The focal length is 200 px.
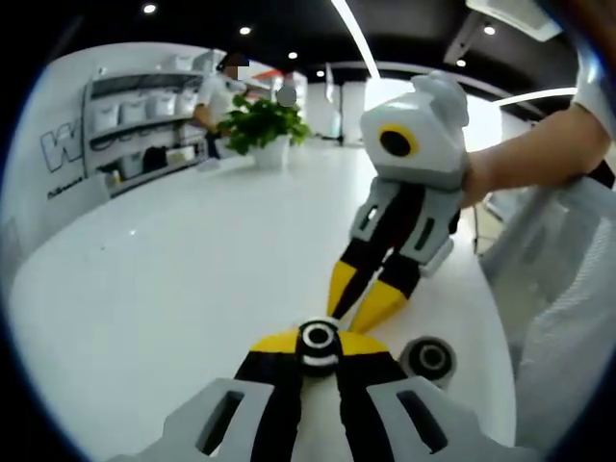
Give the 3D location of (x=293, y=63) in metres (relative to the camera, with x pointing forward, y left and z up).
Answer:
(3.337, 0.485, 3.871)

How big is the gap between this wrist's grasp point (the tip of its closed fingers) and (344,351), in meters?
0.034

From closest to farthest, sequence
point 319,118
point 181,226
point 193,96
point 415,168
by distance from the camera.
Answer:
point 415,168
point 181,226
point 193,96
point 319,118

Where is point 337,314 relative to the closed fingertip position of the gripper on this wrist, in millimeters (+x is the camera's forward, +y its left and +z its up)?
(25, -13, 3)

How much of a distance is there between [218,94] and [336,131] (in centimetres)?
126.1

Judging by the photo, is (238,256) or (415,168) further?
(238,256)

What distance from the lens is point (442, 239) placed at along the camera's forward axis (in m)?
0.115

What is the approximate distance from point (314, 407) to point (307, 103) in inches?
219.12

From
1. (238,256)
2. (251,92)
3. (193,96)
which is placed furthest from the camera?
(251,92)

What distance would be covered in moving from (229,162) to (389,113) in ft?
3.545

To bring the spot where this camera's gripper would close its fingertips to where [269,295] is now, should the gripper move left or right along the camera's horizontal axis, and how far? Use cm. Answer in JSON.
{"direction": "left", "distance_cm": 4.5}

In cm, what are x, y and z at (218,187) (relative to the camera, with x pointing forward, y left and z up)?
(52.3, 27.0, 14.0)

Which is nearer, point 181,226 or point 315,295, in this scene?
point 315,295

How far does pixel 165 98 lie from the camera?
1.225 meters

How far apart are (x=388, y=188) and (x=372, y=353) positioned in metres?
0.129

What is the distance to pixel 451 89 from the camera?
83 mm

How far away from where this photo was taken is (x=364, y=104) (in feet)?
13.739

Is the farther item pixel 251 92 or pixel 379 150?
pixel 251 92

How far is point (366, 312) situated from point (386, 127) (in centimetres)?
11.9

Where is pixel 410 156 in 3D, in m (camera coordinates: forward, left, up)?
(0.119, -0.064, 0.054)

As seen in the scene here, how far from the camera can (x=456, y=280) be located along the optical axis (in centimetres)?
19.1

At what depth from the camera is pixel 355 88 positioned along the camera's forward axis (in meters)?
4.077

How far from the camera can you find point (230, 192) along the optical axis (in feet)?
1.564

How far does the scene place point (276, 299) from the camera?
0.175 meters

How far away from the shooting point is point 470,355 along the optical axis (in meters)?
0.108

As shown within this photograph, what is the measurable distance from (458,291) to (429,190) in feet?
0.403

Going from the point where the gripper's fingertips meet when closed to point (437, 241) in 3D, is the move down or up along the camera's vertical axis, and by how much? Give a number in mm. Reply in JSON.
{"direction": "up", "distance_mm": 56}
